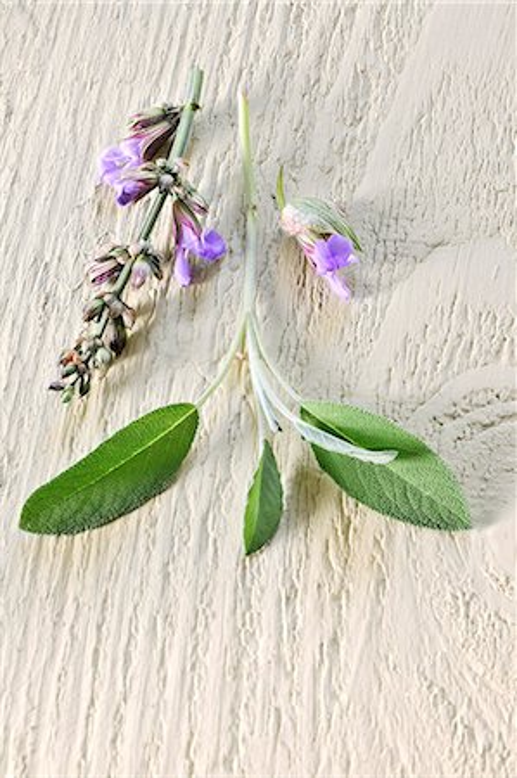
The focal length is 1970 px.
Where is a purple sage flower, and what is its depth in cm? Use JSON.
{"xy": [322, 239], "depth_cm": 54.8}
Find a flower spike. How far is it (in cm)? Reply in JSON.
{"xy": [140, 255], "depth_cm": 55.0}
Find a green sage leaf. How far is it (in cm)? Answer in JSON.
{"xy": [114, 474], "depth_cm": 50.9}
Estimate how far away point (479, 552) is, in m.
0.50
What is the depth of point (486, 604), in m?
0.49
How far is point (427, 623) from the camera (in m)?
0.49
